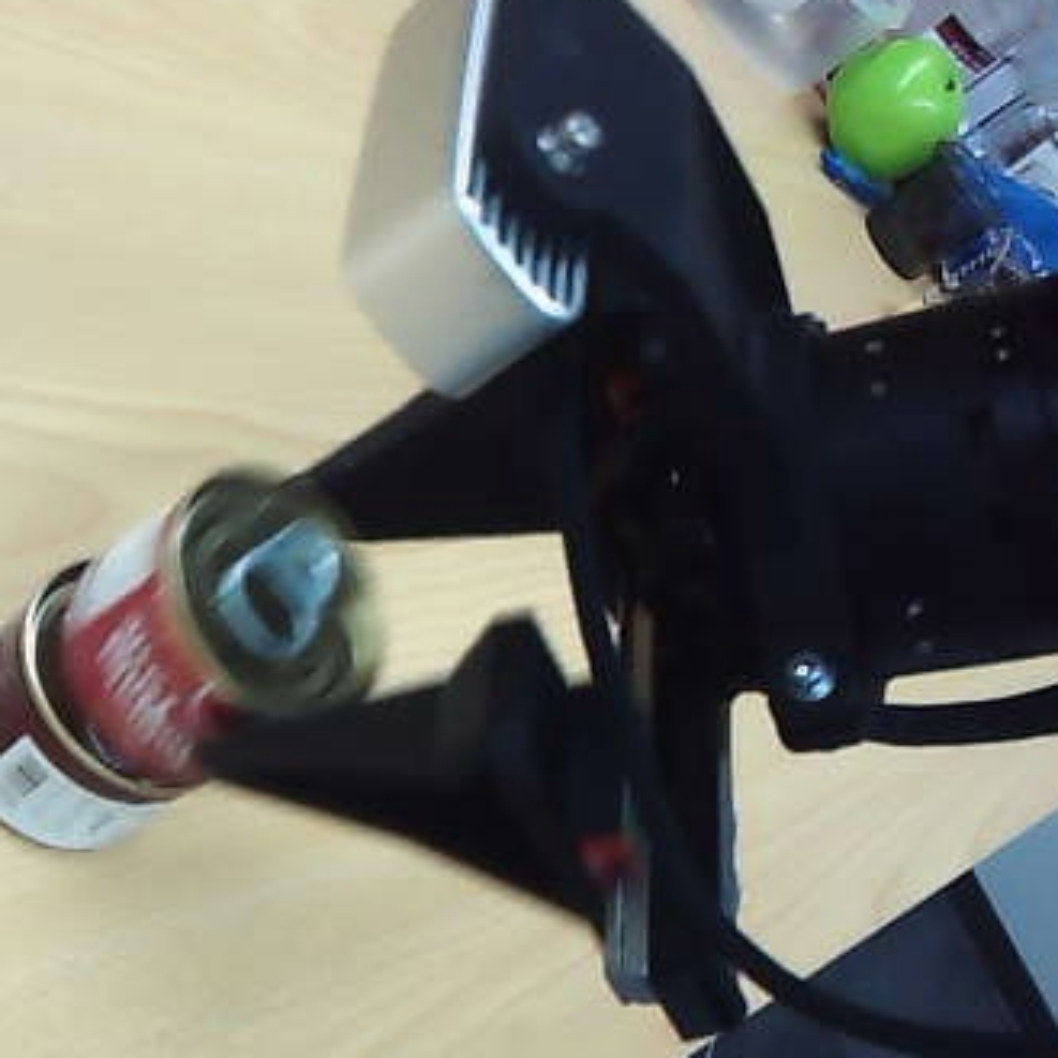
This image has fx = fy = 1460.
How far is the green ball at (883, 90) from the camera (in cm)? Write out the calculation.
Real size ≈ 8.3 cm
Opposite edges: (855, 53), (933, 156)
Apparent size = √((933 - 855)² + (156 - 53)²) = 129 px
Distance from the camera = focal length × real size / apparent size = 1460 × 8.3 / 129 = 93.9 cm
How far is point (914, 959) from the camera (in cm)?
203.5
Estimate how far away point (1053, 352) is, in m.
0.212
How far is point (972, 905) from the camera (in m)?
2.199
